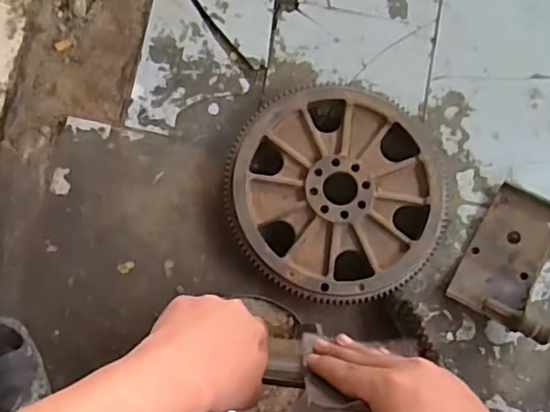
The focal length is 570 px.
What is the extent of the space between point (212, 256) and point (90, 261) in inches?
6.75

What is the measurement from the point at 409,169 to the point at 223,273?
30.2 cm

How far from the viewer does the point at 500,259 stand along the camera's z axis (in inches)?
32.80

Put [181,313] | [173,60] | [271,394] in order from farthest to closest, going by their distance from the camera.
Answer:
[173,60] > [271,394] > [181,313]

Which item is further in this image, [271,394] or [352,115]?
[352,115]

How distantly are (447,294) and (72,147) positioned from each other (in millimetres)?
578

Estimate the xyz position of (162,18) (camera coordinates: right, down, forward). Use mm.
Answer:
(-167, -272, 869)

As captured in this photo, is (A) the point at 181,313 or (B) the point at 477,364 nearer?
(A) the point at 181,313

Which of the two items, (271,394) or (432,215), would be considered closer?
(271,394)

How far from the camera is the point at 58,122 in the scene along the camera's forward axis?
83.2cm

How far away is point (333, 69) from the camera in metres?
0.887

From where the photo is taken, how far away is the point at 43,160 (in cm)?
80.4

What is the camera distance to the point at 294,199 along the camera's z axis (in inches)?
31.75

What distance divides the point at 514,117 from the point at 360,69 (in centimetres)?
24.6

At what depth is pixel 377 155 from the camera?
827 millimetres

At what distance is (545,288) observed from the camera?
0.846m

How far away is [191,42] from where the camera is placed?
34.14 inches

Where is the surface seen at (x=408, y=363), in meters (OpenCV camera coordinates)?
(0.092, 0.111, 0.390)

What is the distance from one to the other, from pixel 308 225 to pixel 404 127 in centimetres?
20.2

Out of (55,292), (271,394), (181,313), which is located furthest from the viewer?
(55,292)

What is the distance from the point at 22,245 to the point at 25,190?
7.7 centimetres

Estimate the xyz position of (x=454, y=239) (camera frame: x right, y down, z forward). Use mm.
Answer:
(264, 53, 851)

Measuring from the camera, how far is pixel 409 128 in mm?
843
